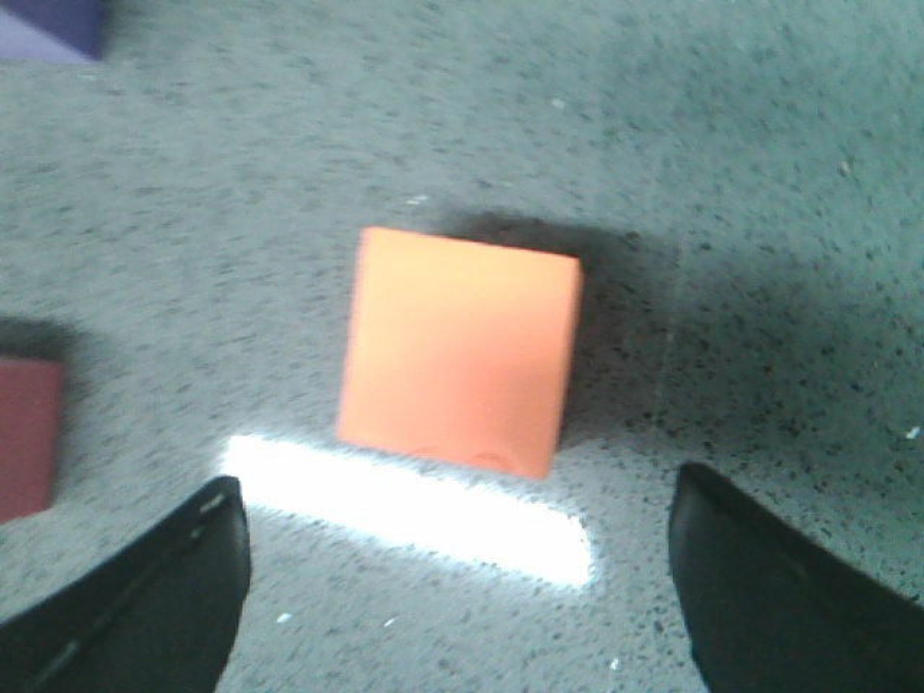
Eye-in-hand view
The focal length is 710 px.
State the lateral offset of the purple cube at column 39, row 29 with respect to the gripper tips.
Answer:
14.8 centimetres left
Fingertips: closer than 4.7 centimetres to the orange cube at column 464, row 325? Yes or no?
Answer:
No
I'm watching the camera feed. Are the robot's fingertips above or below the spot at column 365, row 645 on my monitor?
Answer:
Above
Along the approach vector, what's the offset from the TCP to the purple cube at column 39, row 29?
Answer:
16.8 centimetres
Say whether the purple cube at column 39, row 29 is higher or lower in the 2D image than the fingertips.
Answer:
Higher
